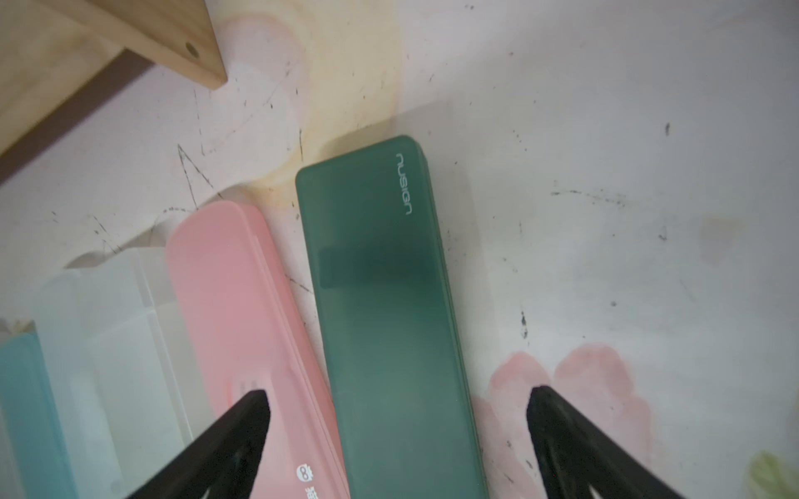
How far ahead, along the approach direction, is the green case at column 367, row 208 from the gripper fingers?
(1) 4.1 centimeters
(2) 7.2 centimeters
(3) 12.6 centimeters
(2) 7.2 centimeters
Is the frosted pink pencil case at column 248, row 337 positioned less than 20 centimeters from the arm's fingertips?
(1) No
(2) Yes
(2) Yes
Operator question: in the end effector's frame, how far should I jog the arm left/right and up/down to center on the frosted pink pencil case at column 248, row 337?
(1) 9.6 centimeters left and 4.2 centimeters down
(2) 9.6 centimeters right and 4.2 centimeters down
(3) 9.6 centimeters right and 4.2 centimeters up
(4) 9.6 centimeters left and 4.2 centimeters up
(1) 9.6 centimeters left and 4.2 centimeters down
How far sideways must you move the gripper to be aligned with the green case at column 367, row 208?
1.5 centimeters left.
